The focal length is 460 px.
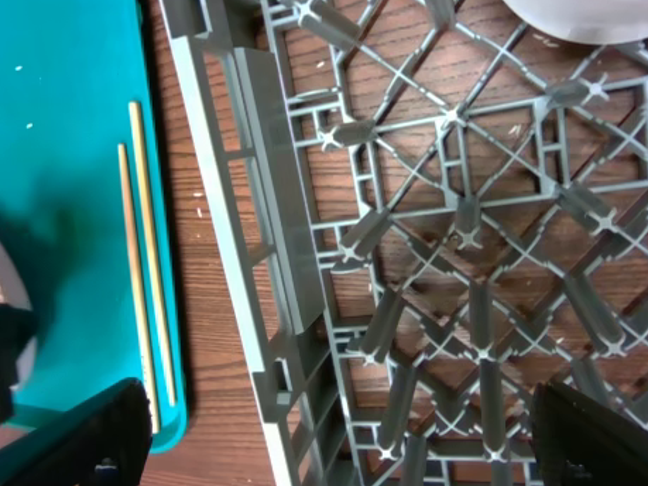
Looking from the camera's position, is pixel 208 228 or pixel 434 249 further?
pixel 208 228

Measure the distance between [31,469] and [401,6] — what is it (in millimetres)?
266

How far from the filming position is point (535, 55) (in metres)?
0.240

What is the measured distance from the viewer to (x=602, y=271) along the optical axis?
25.8 cm

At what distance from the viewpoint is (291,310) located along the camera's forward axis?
26.4 cm

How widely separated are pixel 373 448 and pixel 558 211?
0.655 feet

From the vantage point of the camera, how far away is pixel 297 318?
26.5cm

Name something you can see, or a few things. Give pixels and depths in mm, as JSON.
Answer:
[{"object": "chopsticks", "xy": [134, 253], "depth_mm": 356}]

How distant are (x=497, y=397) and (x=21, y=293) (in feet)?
1.249

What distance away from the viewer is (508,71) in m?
0.246

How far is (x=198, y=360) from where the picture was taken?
0.371 metres

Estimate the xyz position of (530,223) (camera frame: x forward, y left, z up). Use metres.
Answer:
(0.260, -0.120, 0.011)

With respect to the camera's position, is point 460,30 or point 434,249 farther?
point 434,249

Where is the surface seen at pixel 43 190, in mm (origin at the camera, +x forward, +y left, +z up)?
(372, 224, 42)

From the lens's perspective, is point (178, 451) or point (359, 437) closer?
point (359, 437)

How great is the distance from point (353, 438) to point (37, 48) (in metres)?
0.362

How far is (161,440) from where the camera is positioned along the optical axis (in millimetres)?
385

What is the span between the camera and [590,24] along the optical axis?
0.592 feet
